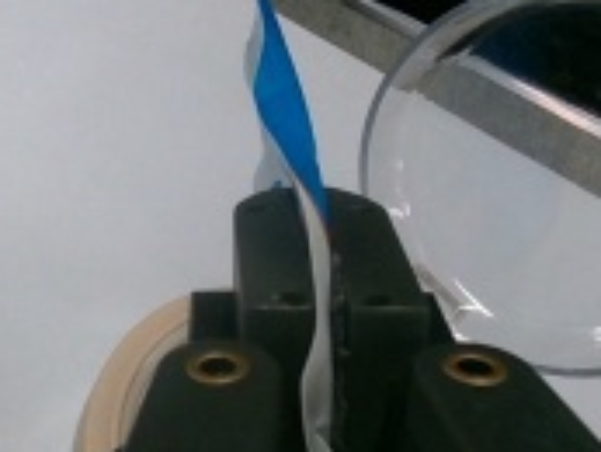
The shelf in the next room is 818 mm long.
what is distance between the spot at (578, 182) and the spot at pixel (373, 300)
9.0 cm
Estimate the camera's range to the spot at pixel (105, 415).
14.8 cm
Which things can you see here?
A dark gripper, a flat ribbon strip, a clear round item, a beige round item and a pale surface
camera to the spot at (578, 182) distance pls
16.6 cm
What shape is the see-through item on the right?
It has a rounded, circular outline.
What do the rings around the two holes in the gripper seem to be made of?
Brass-coloured metal
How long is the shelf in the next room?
818 mm
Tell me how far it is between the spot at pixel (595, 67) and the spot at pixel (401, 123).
4.0 cm
